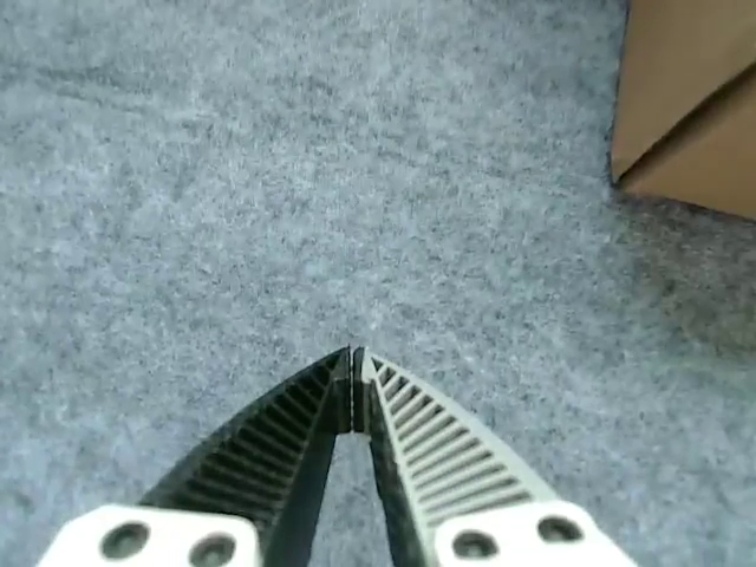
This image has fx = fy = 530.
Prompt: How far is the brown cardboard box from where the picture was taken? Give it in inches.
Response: 4.8

